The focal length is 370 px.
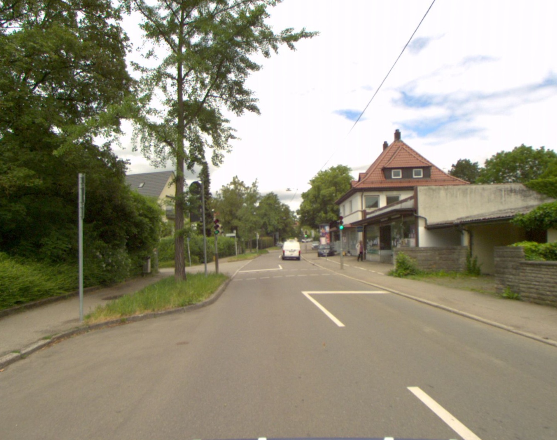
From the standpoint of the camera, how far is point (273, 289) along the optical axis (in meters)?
13.5

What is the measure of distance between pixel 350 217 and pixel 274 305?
105 feet

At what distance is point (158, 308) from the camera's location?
876 centimetres

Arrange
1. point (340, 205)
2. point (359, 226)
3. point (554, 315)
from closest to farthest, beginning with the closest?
point (554, 315)
point (359, 226)
point (340, 205)

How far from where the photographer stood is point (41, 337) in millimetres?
6940

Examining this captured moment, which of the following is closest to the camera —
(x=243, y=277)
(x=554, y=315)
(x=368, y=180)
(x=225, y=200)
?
(x=554, y=315)

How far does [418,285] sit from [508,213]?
6.60 meters

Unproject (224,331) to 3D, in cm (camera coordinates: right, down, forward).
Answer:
(-109, 222, 726)

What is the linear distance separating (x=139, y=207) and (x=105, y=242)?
90.4 inches

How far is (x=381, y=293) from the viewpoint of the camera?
40.8 ft

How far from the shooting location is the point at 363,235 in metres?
36.2

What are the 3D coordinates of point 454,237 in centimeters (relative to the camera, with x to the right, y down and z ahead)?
(946, 101, 2074)

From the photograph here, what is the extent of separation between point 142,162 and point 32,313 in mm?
5092

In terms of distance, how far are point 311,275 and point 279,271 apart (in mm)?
4014

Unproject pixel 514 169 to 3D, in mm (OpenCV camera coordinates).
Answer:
(44473, -9286, 74089)

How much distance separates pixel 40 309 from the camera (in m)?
9.47

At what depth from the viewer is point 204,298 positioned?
10.4 meters

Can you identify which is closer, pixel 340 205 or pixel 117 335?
pixel 117 335

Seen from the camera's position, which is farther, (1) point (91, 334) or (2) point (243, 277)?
(2) point (243, 277)

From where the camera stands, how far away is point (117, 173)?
1363cm

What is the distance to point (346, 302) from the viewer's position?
34.3ft

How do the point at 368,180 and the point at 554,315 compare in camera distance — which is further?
the point at 368,180

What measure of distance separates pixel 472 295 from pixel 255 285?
8234mm
